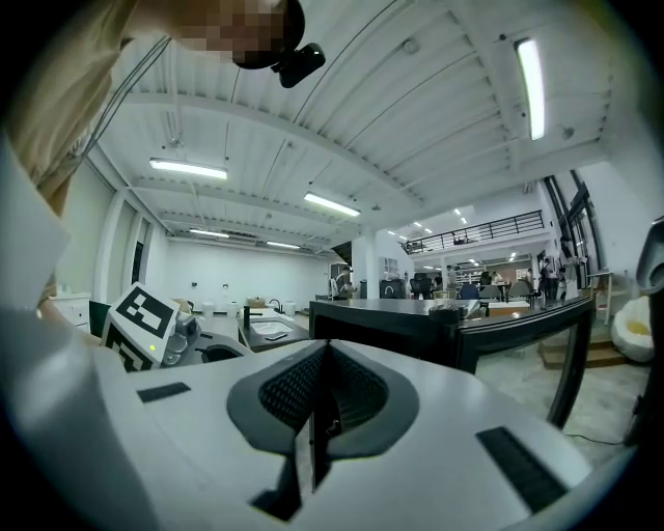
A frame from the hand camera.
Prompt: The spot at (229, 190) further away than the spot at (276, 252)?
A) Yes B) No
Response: B)

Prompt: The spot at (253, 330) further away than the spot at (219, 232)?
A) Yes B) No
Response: B)

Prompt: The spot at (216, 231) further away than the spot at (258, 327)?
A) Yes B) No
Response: A)

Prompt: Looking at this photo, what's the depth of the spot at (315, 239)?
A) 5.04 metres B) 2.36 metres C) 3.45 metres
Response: A)

